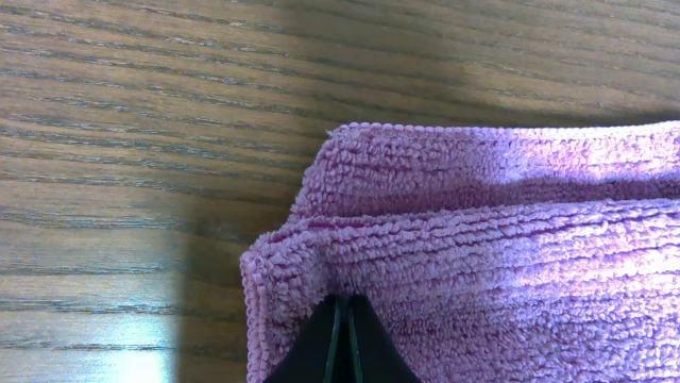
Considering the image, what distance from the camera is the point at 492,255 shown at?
9.5 cm

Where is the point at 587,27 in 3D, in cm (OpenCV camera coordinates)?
(8.7, -5.9, 12.1)

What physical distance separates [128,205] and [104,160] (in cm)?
1.3

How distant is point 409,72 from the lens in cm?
10.7

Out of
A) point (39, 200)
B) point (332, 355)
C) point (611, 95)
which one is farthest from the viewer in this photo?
point (611, 95)

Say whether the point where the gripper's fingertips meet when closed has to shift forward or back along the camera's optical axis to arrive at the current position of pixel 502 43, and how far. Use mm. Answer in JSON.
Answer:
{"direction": "forward", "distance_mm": 19}

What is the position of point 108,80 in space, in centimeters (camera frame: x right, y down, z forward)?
(-6.2, -3.0, 9.0)

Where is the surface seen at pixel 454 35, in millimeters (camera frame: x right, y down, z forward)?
(36, -50, 111)

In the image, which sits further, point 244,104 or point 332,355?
point 244,104

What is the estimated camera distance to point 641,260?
10.4 cm

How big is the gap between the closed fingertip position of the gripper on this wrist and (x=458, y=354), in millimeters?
35

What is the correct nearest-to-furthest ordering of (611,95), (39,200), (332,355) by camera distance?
(332,355), (39,200), (611,95)

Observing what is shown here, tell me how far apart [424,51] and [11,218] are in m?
0.12

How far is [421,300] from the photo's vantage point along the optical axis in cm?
9.4

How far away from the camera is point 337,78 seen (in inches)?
4.04

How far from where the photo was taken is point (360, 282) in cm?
9.0

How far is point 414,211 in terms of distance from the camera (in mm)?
98

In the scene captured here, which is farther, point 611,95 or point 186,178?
point 611,95

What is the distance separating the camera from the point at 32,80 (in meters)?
0.09

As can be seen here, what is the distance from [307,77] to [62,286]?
85mm

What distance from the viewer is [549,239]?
0.10 metres

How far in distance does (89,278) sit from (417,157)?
92 millimetres

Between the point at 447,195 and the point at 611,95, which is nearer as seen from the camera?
the point at 447,195

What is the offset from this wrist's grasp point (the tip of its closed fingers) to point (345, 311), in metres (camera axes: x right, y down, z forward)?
(0.002, -0.004, -0.010)

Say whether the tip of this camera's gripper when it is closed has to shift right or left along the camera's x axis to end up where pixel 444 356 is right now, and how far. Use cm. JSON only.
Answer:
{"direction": "right", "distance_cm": 2.9}

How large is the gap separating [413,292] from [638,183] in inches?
3.36
